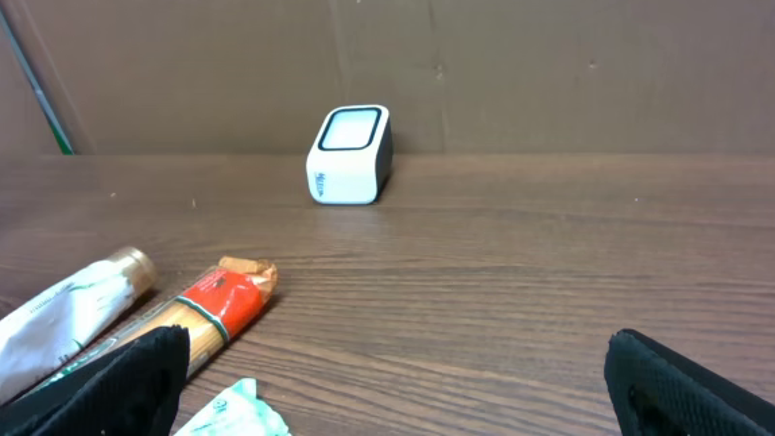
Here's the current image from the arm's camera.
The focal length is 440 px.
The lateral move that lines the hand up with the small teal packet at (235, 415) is 9.8 cm left.
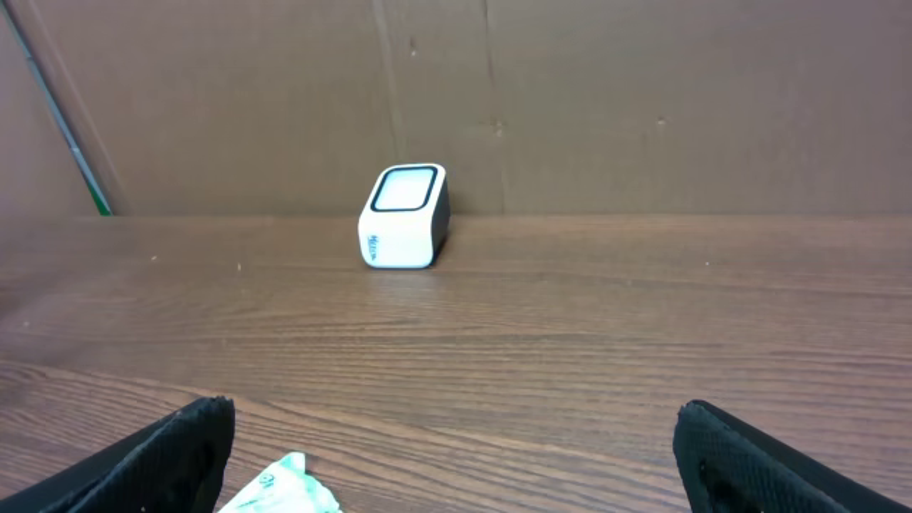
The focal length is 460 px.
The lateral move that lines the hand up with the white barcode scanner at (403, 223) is 5.7 cm left.
